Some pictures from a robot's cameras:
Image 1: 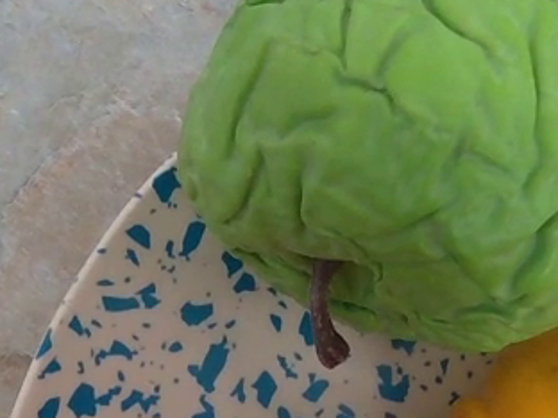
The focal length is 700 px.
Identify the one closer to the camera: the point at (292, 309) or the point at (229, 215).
The point at (229, 215) is nearer the lens.
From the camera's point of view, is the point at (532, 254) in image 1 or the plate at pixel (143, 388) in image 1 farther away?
Probably the plate at pixel (143, 388) in image 1.
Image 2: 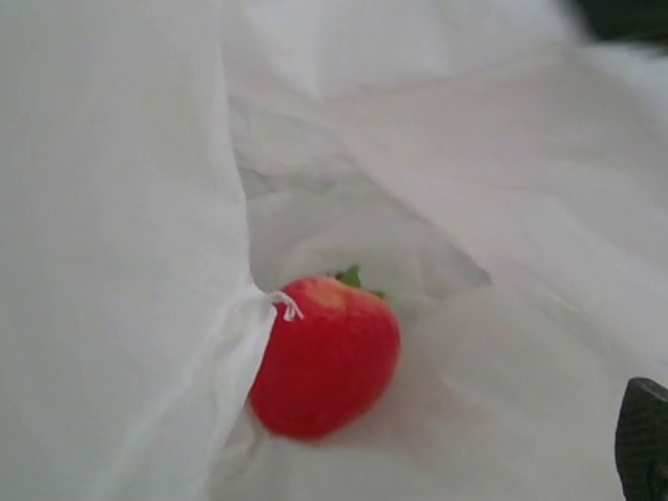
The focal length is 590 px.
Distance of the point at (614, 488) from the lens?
That's 25.5 cm.
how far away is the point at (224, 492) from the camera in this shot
About 23.6 cm.
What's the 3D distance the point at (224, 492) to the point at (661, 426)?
I get 19.1 cm.
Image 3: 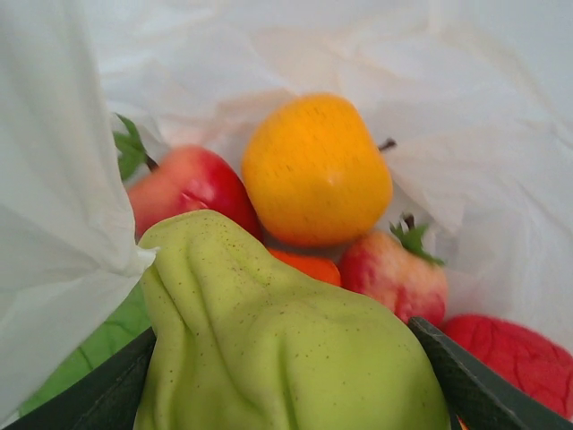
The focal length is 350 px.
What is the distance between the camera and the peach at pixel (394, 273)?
16.7 cm, roughly.
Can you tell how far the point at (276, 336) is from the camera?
About 7.3 cm from the camera.
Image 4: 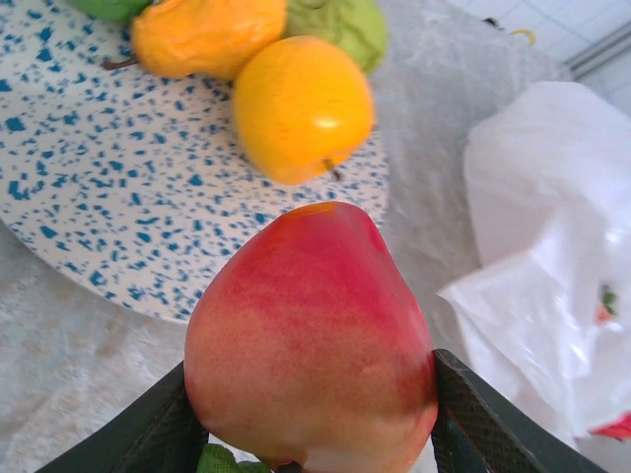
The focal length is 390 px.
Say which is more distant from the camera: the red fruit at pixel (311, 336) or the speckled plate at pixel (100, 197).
Probably the speckled plate.
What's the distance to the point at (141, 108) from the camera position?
About 21.3 cm.
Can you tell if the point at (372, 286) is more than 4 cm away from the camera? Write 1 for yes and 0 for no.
1
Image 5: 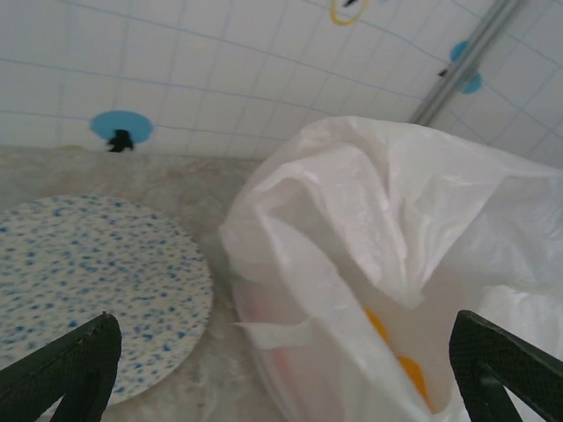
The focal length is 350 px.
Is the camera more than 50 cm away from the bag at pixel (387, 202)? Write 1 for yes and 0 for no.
0
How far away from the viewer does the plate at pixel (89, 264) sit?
Estimated at 37.5 cm.
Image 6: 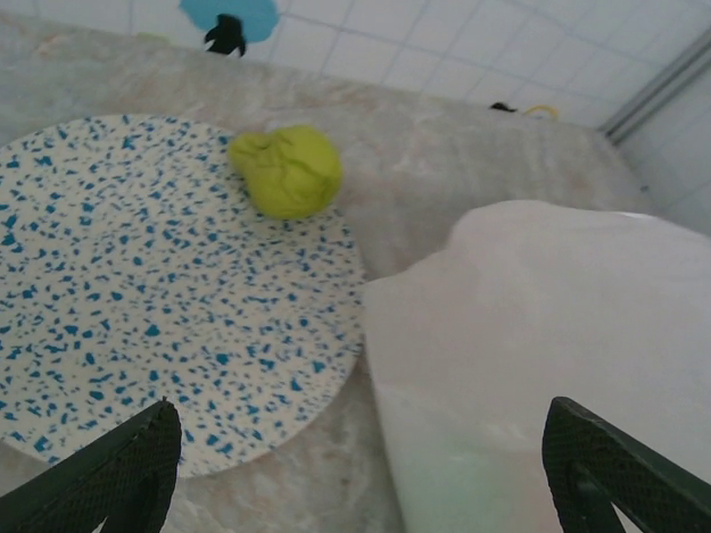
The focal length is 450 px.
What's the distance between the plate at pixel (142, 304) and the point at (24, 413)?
Around 7.8 cm, point to point.
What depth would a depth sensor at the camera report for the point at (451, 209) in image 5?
Somewhere near 26.4 cm.
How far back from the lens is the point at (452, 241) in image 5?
I'd estimate 26.8 cm.
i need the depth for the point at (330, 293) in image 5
18.2 cm from the camera.
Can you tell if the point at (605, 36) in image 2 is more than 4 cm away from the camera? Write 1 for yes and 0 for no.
1
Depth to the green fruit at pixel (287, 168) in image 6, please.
29.2 cm or so.
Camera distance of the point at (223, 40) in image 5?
I'd estimate 49.6 cm.
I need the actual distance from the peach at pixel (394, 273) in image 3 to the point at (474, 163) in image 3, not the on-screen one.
Estimated: 13.4 cm.
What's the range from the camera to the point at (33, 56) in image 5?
I'd estimate 41.3 cm.
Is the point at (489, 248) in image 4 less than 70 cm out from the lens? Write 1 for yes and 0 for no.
1
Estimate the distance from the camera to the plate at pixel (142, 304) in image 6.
About 26.4 cm from the camera.
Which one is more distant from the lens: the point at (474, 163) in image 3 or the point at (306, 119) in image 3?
That would be the point at (474, 163) in image 3.
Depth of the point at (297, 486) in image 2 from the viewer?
It's 23.8 cm away.
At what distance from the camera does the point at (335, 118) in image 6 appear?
The camera is 44.0 cm from the point at (335, 118) in image 6.
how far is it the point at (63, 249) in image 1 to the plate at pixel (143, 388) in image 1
About 3.3 cm, straight-line.
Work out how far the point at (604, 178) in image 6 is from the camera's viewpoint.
Estimated at 61.9 cm.
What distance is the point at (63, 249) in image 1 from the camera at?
The depth is 13.8 cm.
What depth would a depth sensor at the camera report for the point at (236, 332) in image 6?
The depth is 27.8 cm.
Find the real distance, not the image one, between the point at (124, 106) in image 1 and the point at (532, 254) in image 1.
About 9.3 cm, straight-line.
